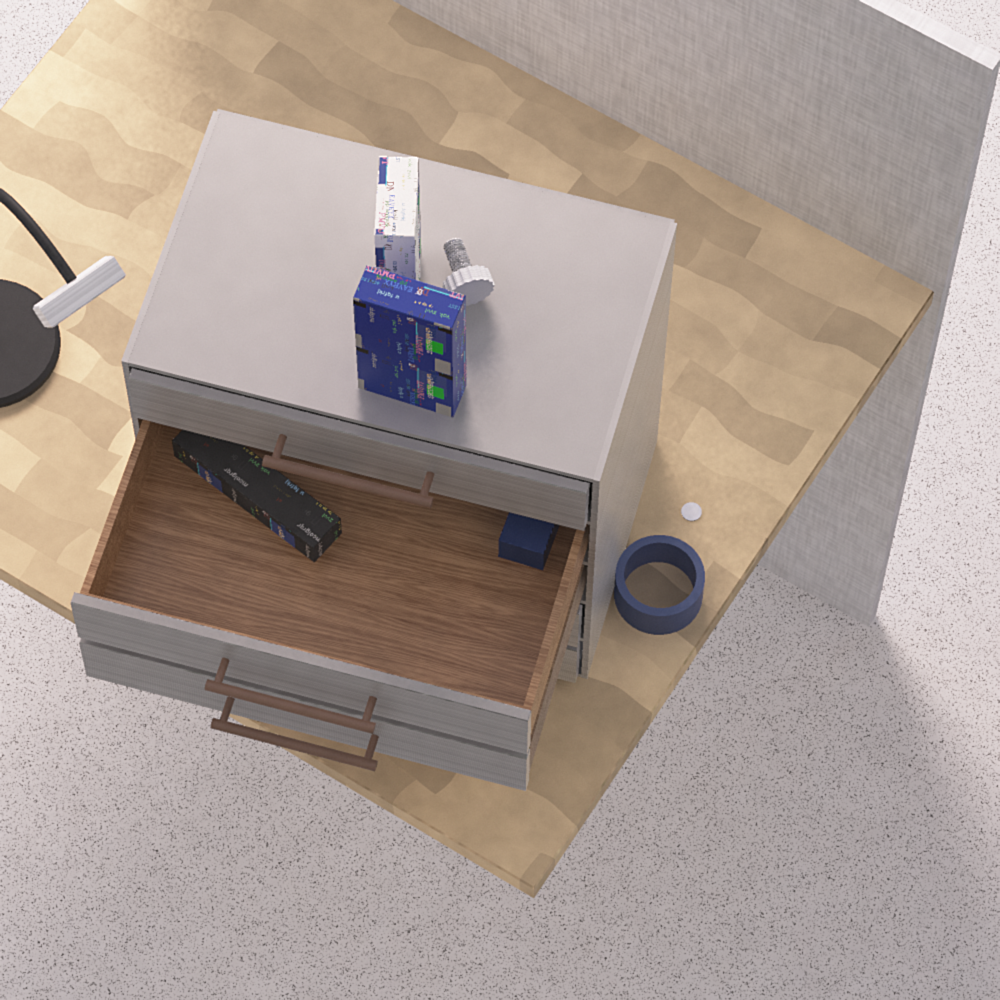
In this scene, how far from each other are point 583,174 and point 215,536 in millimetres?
753

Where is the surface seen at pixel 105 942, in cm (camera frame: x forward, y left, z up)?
(476.2, 49.7, -55.7)

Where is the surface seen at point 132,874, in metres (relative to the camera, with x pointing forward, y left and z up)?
(4.803, 0.467, -0.476)

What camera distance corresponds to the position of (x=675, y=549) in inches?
157.06

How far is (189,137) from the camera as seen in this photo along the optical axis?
4.259m

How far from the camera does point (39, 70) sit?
4.298 meters

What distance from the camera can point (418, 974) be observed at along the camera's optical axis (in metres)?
4.746

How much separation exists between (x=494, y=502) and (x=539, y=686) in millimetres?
183

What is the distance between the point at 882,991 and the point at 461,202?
148.1cm

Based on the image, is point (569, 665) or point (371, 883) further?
point (371, 883)

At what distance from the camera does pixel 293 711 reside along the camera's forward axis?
141.58 inches

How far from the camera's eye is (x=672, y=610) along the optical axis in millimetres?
3949

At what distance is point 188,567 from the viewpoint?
3.709 meters

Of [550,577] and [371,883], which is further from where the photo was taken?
[371,883]

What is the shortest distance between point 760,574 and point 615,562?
3.501 ft

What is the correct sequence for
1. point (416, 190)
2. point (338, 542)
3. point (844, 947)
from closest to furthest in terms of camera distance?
1. point (416, 190)
2. point (338, 542)
3. point (844, 947)

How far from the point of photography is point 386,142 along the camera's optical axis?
13.969ft
